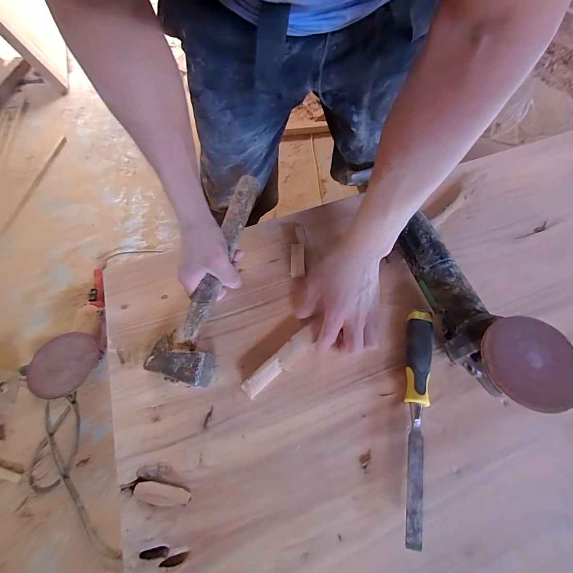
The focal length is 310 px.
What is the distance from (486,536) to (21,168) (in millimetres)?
1894

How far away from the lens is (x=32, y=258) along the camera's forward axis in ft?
3.793

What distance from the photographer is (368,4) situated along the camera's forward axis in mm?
362

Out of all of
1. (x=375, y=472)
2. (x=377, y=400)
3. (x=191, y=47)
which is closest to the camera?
(x=375, y=472)

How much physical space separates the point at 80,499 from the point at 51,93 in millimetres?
1993

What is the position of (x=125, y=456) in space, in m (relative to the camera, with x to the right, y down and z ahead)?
(-0.193, 0.203, 0.369)

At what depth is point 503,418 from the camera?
14.74 inches

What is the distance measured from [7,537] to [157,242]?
3.079 ft

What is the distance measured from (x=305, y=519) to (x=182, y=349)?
23.9 cm

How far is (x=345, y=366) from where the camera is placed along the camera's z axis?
417 millimetres

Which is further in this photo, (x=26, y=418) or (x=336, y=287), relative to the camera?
(x=26, y=418)

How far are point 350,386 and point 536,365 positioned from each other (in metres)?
0.199

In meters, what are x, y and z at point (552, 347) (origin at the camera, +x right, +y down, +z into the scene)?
(0.273, 0.063, 0.315)

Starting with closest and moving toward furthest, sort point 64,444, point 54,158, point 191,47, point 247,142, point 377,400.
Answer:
point 377,400 → point 191,47 → point 247,142 → point 64,444 → point 54,158

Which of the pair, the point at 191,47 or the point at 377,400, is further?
the point at 191,47

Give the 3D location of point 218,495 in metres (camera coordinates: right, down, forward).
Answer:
(-0.076, 0.233, 0.343)

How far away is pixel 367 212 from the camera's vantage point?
345mm

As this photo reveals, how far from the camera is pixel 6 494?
778mm

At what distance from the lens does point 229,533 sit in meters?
0.327

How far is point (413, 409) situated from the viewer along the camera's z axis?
36.7 cm

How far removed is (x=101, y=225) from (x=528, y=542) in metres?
1.577

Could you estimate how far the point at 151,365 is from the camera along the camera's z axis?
1.315 feet

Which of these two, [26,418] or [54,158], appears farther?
[54,158]
